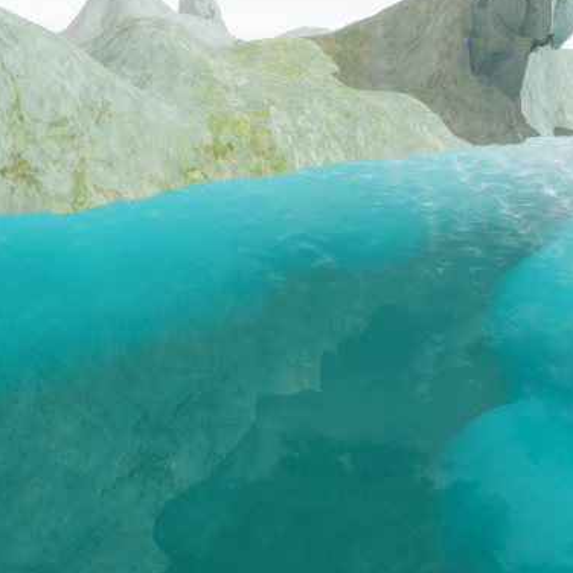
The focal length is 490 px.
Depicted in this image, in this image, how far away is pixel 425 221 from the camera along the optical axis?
32.3 m

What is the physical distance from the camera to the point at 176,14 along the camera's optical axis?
74.3 metres

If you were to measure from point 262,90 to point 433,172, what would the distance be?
44.7 ft

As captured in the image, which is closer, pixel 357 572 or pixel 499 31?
pixel 357 572

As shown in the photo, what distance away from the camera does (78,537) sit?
53.6 feet

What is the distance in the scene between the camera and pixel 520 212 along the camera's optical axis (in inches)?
1535

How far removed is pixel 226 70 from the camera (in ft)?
104

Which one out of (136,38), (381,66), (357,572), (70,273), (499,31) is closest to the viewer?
(357,572)

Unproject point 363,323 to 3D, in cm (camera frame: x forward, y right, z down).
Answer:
(2781, 422, 190)

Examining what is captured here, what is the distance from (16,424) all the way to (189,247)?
33.1ft

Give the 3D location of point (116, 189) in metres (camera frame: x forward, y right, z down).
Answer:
(23.02, -8.32, -4.80)

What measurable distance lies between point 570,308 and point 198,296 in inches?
603

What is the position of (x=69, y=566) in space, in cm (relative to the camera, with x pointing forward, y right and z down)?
(1447, -618, 780)

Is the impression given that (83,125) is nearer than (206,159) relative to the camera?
Yes

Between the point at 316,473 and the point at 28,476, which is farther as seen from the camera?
the point at 316,473

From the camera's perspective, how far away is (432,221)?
1290 inches

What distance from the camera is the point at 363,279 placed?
2819 centimetres

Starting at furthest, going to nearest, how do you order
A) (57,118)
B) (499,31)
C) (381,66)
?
(381,66) → (499,31) → (57,118)

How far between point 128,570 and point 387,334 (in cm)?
1780

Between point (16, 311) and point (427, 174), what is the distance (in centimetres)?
2776

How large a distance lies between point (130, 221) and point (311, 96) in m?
17.6

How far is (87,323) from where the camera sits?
61.9 ft

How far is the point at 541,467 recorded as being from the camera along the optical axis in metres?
13.7
